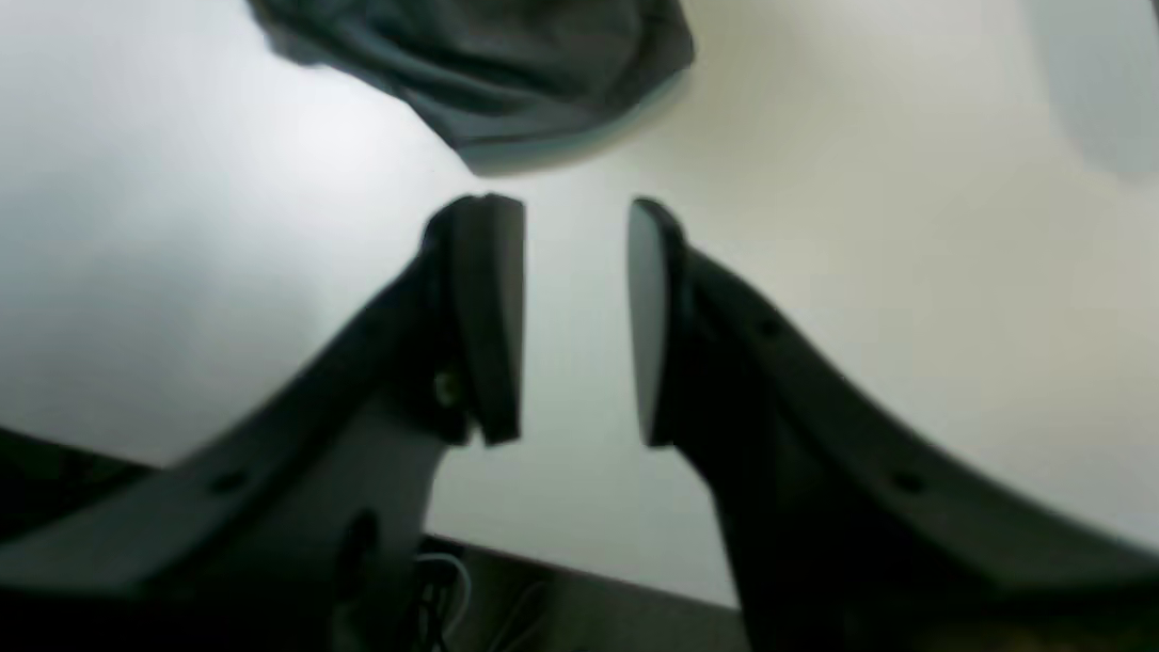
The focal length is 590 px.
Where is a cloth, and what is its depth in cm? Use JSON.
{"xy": [478, 1], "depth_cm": 26.1}
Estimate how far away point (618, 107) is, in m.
0.28
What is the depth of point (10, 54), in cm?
26.2
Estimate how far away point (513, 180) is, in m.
0.26
